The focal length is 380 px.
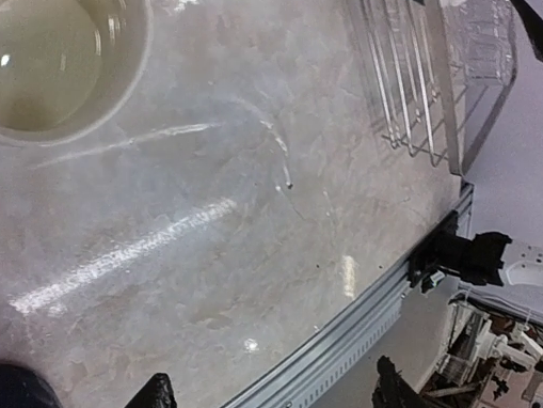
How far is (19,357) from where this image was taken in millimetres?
204

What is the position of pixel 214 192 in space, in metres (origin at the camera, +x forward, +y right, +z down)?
(0.291, -0.044, -0.009)

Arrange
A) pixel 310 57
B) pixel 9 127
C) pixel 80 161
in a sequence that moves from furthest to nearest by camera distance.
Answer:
1. pixel 310 57
2. pixel 80 161
3. pixel 9 127

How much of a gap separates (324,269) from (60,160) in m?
0.31

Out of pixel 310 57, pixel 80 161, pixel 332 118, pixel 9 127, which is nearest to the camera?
pixel 9 127

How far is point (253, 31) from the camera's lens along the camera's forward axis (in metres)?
0.28

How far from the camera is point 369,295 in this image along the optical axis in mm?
520

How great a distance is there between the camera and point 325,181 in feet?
1.26

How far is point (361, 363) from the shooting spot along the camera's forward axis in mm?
569

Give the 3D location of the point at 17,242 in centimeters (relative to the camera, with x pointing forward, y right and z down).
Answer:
(19.4, -15.5, 2.4)

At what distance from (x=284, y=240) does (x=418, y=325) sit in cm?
52.0

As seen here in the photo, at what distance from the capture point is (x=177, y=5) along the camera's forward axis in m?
0.23

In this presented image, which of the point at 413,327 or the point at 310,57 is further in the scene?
the point at 413,327

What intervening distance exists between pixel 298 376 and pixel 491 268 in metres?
0.35

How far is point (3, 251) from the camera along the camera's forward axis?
0.617ft

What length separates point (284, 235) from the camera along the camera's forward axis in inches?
14.15

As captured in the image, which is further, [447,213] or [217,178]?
[447,213]

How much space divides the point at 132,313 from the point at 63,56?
18.6cm

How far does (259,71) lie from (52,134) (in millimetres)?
193

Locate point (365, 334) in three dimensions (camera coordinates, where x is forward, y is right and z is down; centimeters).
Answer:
(54.3, 14.4, 20.0)

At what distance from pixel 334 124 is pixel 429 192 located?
30.0 centimetres

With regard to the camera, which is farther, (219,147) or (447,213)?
(447,213)

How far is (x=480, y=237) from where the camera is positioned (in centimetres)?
58.4
